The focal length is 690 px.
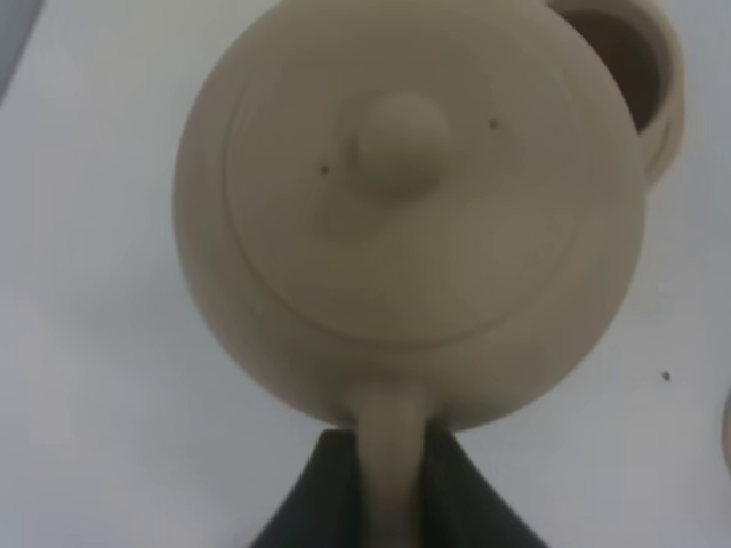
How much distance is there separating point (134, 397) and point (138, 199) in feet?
0.230

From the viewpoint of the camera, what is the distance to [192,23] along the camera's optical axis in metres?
0.234

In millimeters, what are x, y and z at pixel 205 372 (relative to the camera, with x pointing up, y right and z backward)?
(-35, -55, -243)

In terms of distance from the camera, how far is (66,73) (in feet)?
0.789

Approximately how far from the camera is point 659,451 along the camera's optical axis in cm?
24.8

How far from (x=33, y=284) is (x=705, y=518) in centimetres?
25.2

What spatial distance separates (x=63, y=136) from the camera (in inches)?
9.58

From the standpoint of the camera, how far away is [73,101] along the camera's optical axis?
0.241m

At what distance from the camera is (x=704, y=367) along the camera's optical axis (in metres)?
0.245

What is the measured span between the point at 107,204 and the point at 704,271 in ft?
0.687

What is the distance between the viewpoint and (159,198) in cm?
24.3

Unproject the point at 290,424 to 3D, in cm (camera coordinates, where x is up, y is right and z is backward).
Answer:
(-5.2, -2.5, -23.9)

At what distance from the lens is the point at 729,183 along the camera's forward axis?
0.243 metres

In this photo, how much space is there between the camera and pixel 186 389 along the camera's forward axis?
244 millimetres

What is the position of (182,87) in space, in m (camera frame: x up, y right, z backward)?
(0.063, -0.061, -0.236)

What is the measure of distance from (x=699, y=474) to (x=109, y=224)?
0.738 ft

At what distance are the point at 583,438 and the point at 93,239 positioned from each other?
0.189 metres
